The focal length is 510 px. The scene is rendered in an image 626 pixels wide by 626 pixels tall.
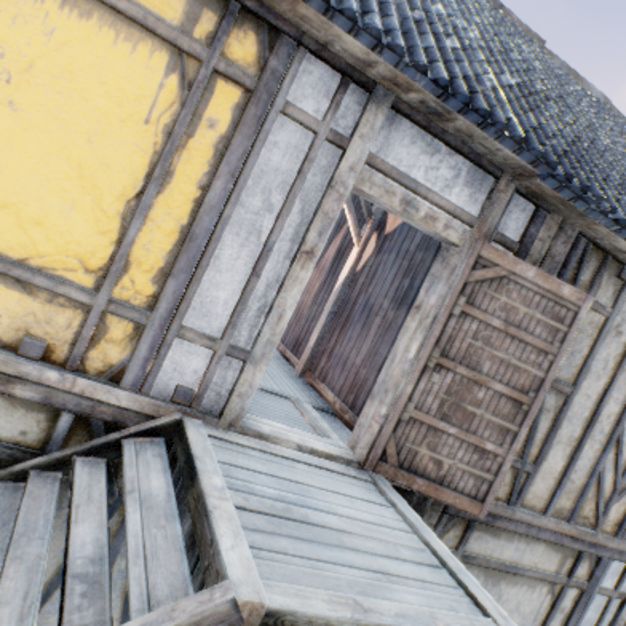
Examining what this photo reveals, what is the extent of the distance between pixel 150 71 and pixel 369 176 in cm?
171

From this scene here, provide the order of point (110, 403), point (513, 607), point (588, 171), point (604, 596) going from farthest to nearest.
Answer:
point (604, 596)
point (513, 607)
point (588, 171)
point (110, 403)

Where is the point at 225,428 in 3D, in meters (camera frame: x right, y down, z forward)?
(-0.67, 0.88, 3.96)

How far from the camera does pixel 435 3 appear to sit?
15.2 feet

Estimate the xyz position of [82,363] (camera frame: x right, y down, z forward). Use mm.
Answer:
(-1588, 340, 3518)

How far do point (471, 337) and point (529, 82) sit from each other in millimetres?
2814

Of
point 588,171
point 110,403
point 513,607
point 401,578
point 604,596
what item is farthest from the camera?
point 604,596

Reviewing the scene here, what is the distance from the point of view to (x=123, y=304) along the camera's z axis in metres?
3.49

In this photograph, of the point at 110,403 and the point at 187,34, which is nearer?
the point at 187,34

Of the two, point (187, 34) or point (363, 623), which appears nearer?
point (363, 623)

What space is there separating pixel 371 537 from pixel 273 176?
8.33ft

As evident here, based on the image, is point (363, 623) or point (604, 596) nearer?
point (363, 623)

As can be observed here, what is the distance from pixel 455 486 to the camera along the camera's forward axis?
15.1 ft

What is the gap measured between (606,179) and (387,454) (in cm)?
305

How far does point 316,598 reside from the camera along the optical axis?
7.98ft

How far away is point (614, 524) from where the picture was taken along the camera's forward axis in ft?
20.1

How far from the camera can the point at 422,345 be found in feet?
14.5

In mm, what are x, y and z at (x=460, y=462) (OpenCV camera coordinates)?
(1298, 1303, 4564)

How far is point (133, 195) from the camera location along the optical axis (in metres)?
3.36

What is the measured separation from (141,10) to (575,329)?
4.19 m

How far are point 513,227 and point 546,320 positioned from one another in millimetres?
865

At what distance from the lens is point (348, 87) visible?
144 inches

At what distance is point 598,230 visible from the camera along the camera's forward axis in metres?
4.41
